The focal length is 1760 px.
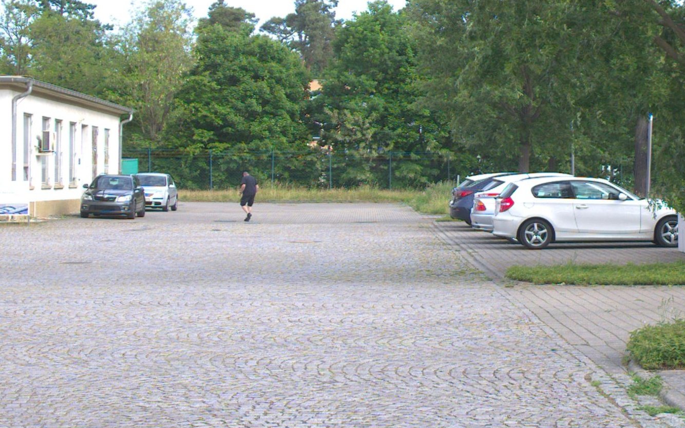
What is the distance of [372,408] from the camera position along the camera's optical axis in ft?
37.6

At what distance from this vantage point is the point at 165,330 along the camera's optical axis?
54.7ft

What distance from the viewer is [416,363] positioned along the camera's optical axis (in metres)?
13.7

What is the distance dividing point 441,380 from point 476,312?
609 cm

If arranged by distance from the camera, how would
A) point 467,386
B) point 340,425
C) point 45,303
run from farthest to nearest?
point 45,303 > point 467,386 > point 340,425

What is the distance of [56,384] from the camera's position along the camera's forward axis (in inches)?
495

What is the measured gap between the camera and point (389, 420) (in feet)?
35.5

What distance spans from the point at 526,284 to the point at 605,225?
35.8 feet

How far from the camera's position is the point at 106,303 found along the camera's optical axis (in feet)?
66.1

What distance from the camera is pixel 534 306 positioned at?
19.3m

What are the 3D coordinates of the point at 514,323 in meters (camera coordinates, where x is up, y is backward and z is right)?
(-1.07, -17.34, 1.70)

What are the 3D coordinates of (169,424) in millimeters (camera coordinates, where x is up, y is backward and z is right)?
(-1254, -10585, -1035)

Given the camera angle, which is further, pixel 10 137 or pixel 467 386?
pixel 10 137

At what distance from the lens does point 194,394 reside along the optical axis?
39.6 ft

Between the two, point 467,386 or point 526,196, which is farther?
point 526,196

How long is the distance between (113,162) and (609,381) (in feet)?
189

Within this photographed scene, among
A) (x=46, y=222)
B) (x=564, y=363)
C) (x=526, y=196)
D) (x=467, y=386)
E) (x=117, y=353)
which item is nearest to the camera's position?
(x=467, y=386)

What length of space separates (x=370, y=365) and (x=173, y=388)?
1.87 meters

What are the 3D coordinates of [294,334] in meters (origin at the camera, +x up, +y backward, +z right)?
(-1.11, -16.27, -0.44)

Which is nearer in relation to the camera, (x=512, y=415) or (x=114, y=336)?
(x=512, y=415)

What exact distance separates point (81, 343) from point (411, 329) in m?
3.23

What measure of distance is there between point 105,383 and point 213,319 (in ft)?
17.6

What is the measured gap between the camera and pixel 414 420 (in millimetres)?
10781
